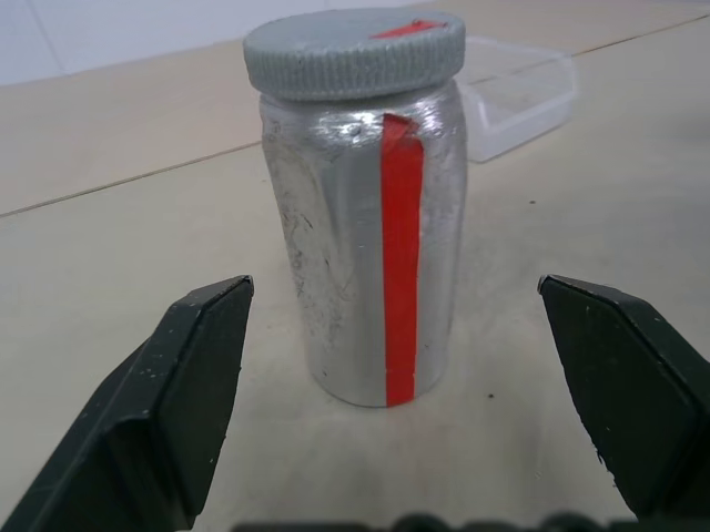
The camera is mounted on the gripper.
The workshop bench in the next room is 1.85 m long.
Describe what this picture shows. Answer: A silver jar with a grey screw lid and a red stripe stands on a pale surface between two black gripper fingers, with a clear plastic container behind it.
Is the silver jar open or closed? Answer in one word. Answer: Closed
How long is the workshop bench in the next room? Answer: 1.85 m
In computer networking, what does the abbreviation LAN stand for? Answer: Local area network
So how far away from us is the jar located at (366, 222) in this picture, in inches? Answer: 3.8
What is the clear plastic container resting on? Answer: The clear plastic container is resting on a pale, light-coloured surface.
